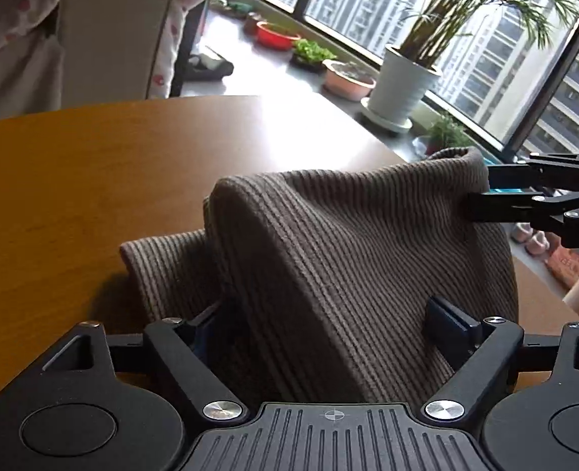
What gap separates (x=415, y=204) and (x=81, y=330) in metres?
0.141

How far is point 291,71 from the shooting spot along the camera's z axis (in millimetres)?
2252

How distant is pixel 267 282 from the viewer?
0.127 metres

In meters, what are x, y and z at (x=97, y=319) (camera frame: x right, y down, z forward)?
(-0.099, 0.044, 0.173)

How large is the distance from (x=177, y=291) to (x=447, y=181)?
0.137 m

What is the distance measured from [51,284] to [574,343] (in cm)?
22.4

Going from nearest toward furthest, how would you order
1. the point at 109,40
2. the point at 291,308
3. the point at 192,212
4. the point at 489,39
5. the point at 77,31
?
the point at 291,308 < the point at 192,212 < the point at 77,31 < the point at 109,40 < the point at 489,39

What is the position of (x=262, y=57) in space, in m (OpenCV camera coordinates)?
(-0.200, -1.156, 2.283)

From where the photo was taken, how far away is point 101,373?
0.231 feet

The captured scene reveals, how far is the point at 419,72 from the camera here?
169.1 cm

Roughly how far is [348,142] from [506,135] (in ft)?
6.081

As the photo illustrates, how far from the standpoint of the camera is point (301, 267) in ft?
0.401

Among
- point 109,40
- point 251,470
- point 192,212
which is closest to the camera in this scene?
point 251,470

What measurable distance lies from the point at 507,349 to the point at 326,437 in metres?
0.051

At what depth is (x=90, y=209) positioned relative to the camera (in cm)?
22.2

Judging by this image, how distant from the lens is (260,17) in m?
2.752

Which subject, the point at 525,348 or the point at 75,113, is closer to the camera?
the point at 525,348

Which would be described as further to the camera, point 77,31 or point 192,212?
point 77,31

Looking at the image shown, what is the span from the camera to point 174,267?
0.160m

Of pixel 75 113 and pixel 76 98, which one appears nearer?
pixel 75 113

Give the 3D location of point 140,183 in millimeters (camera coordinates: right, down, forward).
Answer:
(-108, -36, 257)

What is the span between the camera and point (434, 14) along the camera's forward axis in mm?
1586

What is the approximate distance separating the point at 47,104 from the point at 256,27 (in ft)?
7.769
